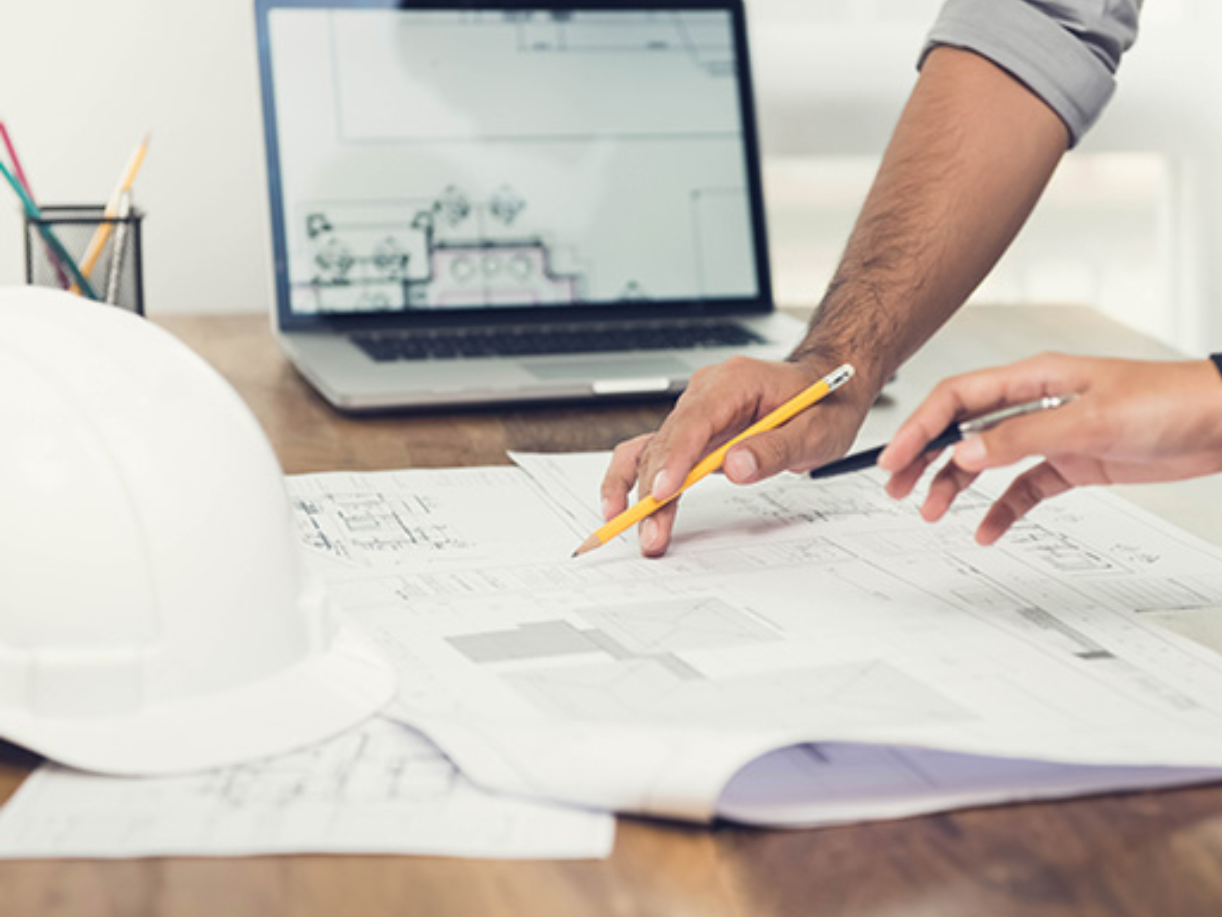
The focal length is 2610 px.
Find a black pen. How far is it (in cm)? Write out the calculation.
Location: (942, 437)
Opposite edges: (811, 475), (1075, 396)
Size in the image = √((1075 - 811)² + (475 - 396)²) = 276 px
Physical size ≈ 13.2 cm
Distance from the camera = focal length · physical size / size in the image = 2610 · 13.2 / 276 = 124.8 cm
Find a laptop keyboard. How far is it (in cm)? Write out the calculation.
Location: (551, 339)
Opposite edges: (356, 344), (756, 334)
Size in the image = √((756 - 356)² + (344 - 334)²) = 400 px
Physical size ≈ 26.8 cm
Distance from the camera = focal length · physical size / size in the image = 2610 · 26.8 / 400 = 174.9 cm
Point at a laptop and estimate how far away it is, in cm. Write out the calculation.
Location: (513, 191)
Opposite edges: (270, 167), (761, 215)
Size in the image = √((761 - 270)² + (215 - 167)²) = 493 px
Physical size ≈ 33.9 cm
Distance from the camera = focal length · physical size / size in the image = 2610 · 33.9 / 493 = 179.5 cm
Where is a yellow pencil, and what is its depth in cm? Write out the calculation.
Location: (718, 456)
Opposite edges: (572, 556), (851, 365)
Size in the image = √((851 - 572)² + (556 - 365)²) = 338 px
Physical size ≈ 17.2 cm
Distance from the camera = focal length · physical size / size in the image = 2610 · 17.2 / 338 = 132.8 cm
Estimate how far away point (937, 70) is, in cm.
160.1
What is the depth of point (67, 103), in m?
1.972
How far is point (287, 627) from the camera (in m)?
1.091
